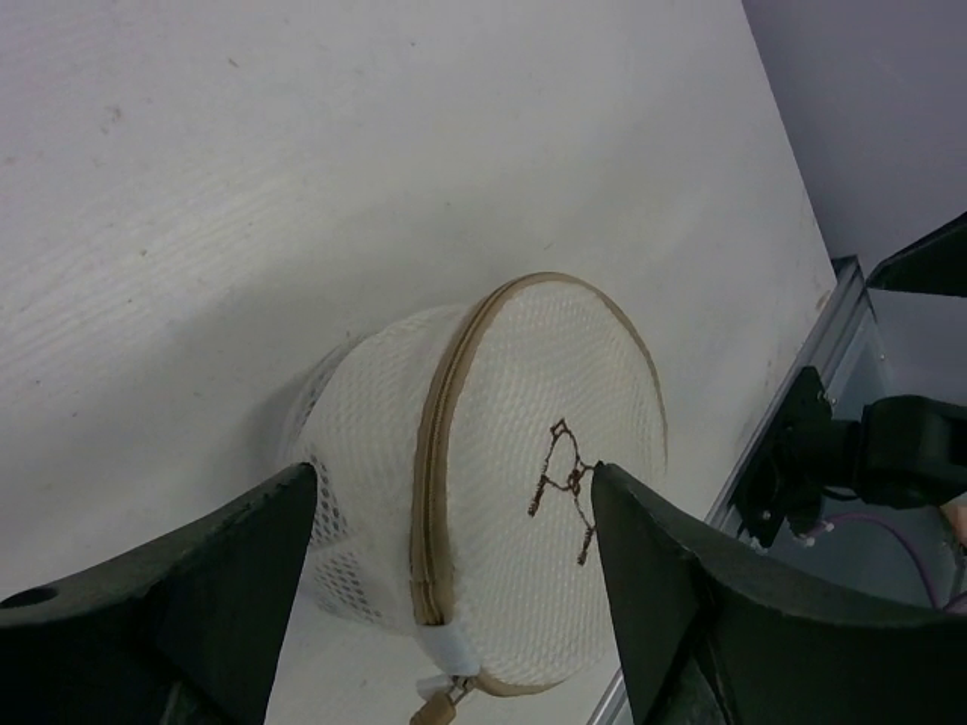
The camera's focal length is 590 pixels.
**Question:** Tell me the sideways offset of the laundry bag @ <455, 429> relative to the end effector.
**Answer:** 3 mm left, roughly.

**Question:** How far left or right should I steer the arm to line up with the tan zip @ <431, 565>?
**Answer:** From here, 10 mm left.

**Question:** how far away is the tan zip @ <431, 565> from the camera in this shot
**Answer:** Maybe 167 mm.

**Question:** Please tell me the depth of the laundry bag @ <455, 429> as seen from the camera.
**Answer:** Maybe 174 mm.

